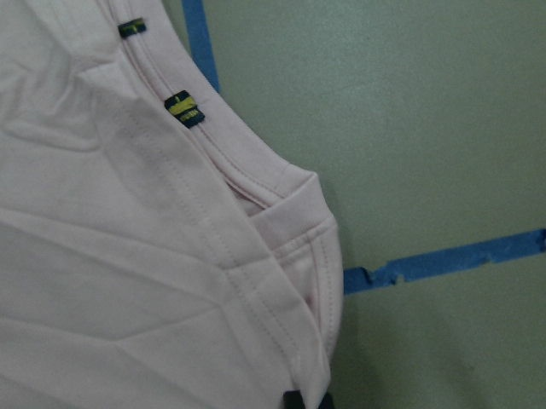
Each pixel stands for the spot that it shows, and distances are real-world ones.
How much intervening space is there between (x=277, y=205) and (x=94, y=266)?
0.283ft

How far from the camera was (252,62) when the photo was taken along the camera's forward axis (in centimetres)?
18.6

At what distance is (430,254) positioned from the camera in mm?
170

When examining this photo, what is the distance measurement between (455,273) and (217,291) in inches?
4.04

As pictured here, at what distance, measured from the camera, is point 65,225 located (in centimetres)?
17.8

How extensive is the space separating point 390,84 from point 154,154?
113 mm

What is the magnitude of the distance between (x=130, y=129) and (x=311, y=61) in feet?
0.294

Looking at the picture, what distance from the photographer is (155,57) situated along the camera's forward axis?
0.184 metres

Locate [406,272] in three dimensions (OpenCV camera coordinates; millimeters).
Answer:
(57, 30, 169)

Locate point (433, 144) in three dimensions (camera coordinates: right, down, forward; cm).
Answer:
(7.2, -2.7, 17.8)

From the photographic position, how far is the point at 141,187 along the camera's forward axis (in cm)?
17.7

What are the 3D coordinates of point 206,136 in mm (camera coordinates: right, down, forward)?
(-30, -30, 178)

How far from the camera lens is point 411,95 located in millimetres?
183

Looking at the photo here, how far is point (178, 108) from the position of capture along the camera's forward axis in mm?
179

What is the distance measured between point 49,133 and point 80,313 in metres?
0.084

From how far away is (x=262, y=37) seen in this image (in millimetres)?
189

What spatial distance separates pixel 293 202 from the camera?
170 millimetres

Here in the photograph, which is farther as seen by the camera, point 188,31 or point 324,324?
point 188,31

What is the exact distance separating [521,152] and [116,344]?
200 mm
